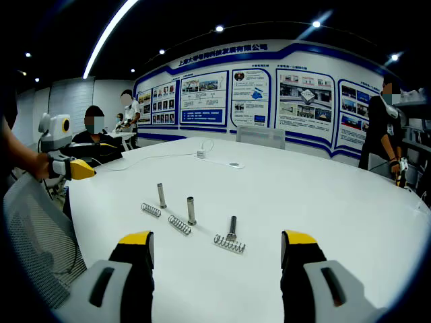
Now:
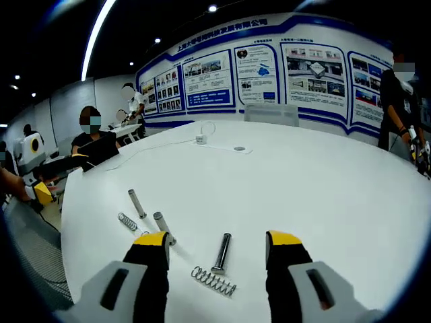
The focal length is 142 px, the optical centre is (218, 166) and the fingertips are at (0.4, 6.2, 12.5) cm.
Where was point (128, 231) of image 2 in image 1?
[152, 218]
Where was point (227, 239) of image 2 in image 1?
[234, 219]
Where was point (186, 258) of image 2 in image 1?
[205, 232]
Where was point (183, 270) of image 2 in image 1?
[204, 240]
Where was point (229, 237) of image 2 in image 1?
[235, 219]
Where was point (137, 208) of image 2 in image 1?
[161, 199]
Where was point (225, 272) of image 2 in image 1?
[236, 238]
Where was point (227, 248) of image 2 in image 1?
[235, 224]
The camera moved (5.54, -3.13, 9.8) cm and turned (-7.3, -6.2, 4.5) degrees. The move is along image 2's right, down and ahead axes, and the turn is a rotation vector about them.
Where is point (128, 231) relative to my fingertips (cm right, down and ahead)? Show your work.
Same point in image 1: (152, 218)
Lens distortion: too large to triangulate
Estimated depth ≈ 18.8 cm
Right of the camera ≈ -15.3 cm
Down from the camera ≈ 11.2 cm
From the fingertips = (right, down, depth) − fingertips = (-15.3, 11.2, 18.8) − (0.4, 6.2, 12.5) = (-15.7, 5.0, 6.3) cm
If I closed now, would that point be between the fingertips? no
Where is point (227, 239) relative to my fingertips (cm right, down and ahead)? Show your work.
Same point in image 1: (234, 219)
Lens distortion: too large to triangulate
Estimated depth ≈ 16.7 cm
Right of the camera ≈ 1.3 cm
Down from the camera ≈ 9.5 cm
From the fingertips = (right, down, depth) − fingertips = (1.3, 9.5, 16.7) − (0.4, 6.2, 12.5) = (0.9, 3.3, 4.2) cm
If I closed now, would that point be between the fingertips? no
